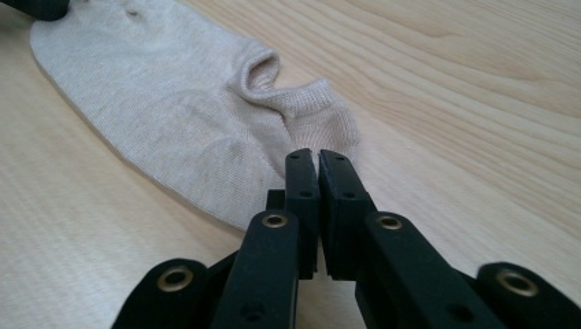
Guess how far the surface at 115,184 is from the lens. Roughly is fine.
114 mm
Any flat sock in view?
Yes
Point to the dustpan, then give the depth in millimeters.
I can't see the dustpan here.
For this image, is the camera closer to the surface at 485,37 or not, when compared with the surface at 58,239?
No
